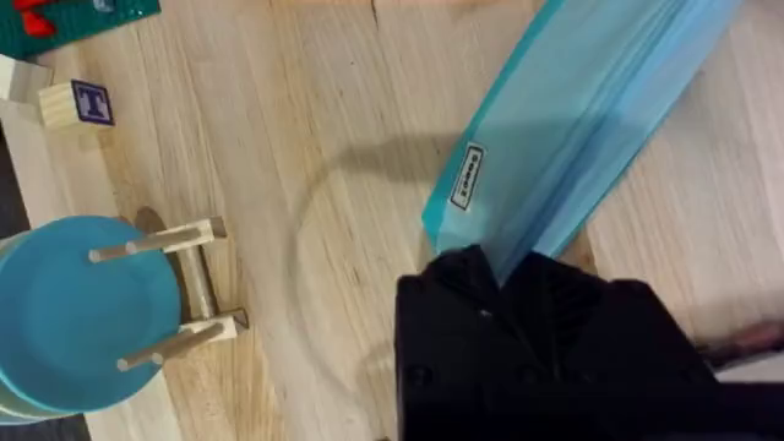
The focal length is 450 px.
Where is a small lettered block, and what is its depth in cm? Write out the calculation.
Location: (75, 102)
Edge pixels: (76, 80), (76, 130)
Size in pixels = 130 - 80 = 50 px
Physical size: about 3.4 cm
Depth = focal length * physical size / size in pixels = 450 * 3.4 / 50 = 30.6 cm
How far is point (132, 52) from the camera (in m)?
0.322
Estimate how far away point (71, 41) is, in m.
0.331
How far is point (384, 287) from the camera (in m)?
0.294
